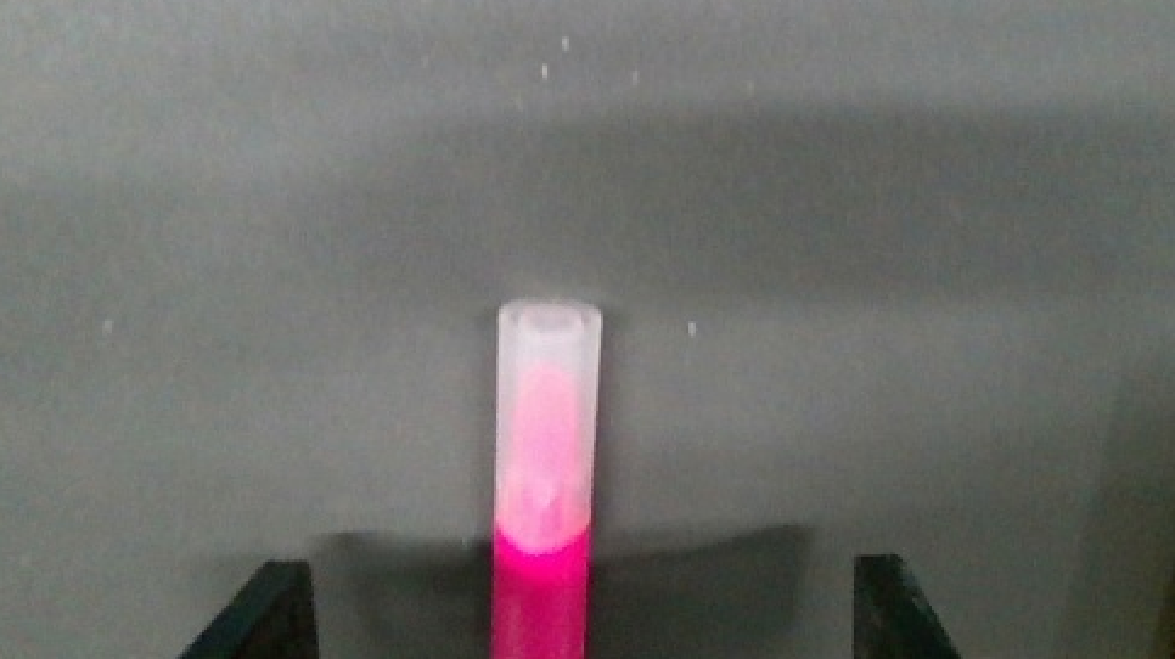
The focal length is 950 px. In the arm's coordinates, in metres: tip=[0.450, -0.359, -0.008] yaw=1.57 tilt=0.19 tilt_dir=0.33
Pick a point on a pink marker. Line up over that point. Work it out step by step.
Pink marker: at (538, 645)
Spot straight below the gripper: (588, 622)
Gap right in the image ≈ -0.008 m
Gap up in the image ≈ 0.000 m
Image right, in the arm's axes = (cos(yaw), sin(yaw)) = (cos(1.57), sin(1.57)) = (0.001, 1.000)
Image up, in the arm's axes = (-sin(yaw), cos(yaw)) = (-1.000, 0.001)
Move = gap right × image right + gap up × image up = -0.008 × (0.001, 1.000) + 0.000 × (-1.000, 0.001) = (0.000, -0.008) m
Target = tip + move = (0.450, -0.359) + (0.000, -0.008) = (0.450, -0.367) m
Distance to move = √(0.000² + (-0.008)²) = 0.008 m
Lined up before the move (within 0.02 m)? 0.008 < 0.02, so yes
